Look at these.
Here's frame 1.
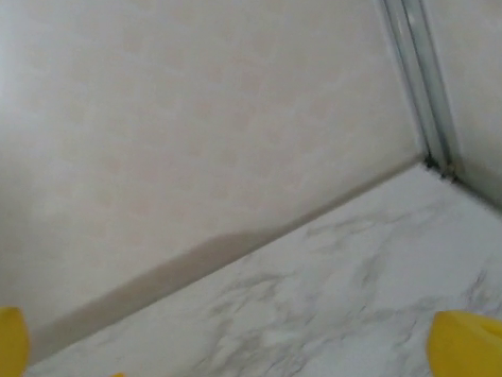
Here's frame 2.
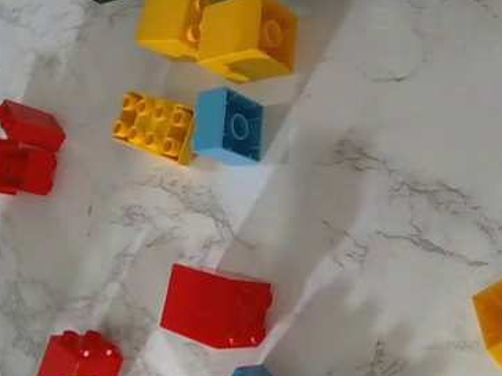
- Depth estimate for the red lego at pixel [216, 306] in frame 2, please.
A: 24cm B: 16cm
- A
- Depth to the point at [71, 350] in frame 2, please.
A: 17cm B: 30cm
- B
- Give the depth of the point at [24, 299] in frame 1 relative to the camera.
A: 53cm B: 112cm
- A
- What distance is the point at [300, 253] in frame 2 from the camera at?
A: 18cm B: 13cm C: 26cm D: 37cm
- C
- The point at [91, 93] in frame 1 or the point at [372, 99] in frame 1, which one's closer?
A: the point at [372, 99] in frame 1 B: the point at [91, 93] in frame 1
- B
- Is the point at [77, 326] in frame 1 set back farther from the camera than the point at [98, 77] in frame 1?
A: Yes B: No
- A
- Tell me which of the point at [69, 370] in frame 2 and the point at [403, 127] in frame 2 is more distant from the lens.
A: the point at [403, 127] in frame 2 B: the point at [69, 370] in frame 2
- B
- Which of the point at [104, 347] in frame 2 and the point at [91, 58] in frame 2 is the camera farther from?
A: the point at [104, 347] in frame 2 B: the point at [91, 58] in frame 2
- B
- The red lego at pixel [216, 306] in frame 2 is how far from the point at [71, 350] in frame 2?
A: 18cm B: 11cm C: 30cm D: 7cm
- B
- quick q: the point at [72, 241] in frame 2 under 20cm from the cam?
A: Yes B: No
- B
